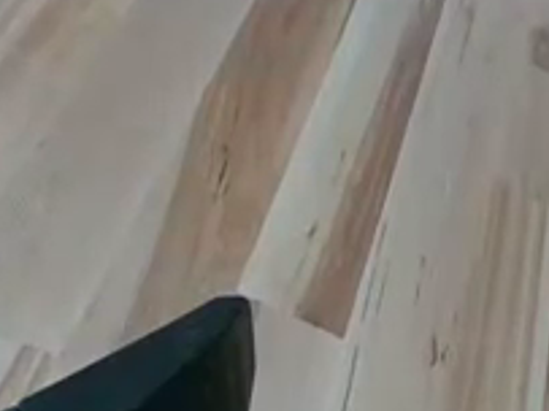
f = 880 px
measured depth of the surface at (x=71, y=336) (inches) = 12.3
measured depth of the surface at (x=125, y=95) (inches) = 14.6
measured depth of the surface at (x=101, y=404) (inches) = 3.2
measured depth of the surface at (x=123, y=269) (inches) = 13.0
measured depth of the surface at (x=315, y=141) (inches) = 15.3
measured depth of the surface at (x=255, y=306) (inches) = 13.3
